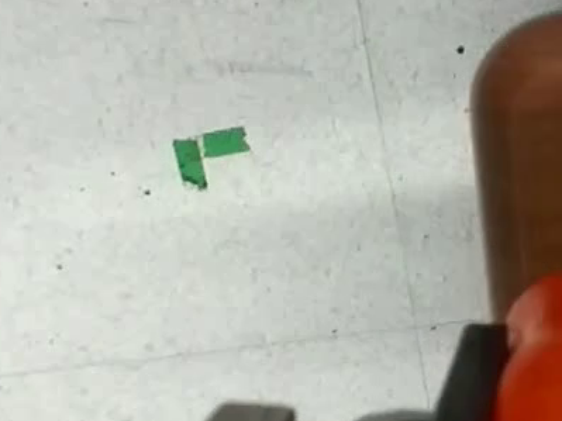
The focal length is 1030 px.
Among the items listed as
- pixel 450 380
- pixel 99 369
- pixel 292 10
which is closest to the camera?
pixel 450 380

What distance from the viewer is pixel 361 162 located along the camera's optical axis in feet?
3.255

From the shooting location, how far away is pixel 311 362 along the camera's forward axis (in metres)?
1.056

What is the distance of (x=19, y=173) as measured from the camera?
1.086 meters

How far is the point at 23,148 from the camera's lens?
1.078m

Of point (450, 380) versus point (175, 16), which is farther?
point (175, 16)

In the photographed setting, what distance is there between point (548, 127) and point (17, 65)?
926 mm

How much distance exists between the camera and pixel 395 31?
0.956 meters

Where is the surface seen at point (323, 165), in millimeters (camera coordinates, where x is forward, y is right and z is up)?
(1002, 42, 43)

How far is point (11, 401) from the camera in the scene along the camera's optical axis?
1.152 meters

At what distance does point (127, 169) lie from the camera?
1.055 metres

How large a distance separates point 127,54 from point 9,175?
17.8 centimetres

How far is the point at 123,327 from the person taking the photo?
3.604ft

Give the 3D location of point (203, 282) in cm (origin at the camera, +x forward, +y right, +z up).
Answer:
(106.4, -7.5, -7.3)

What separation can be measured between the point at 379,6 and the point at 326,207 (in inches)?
7.79

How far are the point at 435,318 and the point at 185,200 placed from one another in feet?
0.894

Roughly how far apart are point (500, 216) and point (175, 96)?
84.6 cm

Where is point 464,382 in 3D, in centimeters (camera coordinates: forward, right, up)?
(13.9, 2.5, -2.4)

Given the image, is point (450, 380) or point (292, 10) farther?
point (292, 10)

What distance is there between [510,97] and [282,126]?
81.5cm

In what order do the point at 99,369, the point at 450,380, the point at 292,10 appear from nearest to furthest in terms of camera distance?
1. the point at 450,380
2. the point at 292,10
3. the point at 99,369

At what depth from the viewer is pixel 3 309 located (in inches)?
44.36
